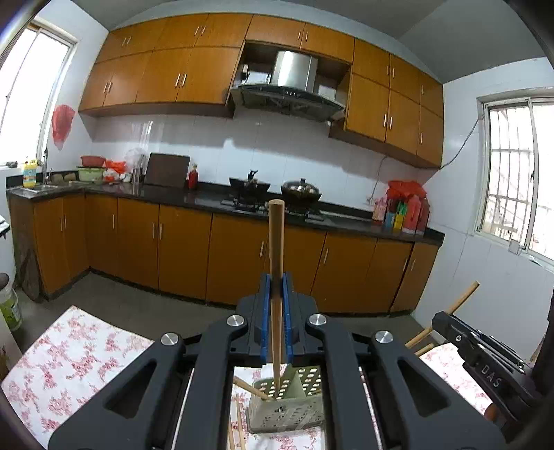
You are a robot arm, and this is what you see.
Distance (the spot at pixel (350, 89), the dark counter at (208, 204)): 142 centimeters
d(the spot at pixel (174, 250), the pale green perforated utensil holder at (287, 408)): 136 centimeters
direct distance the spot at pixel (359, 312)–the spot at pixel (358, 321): 8 centimeters
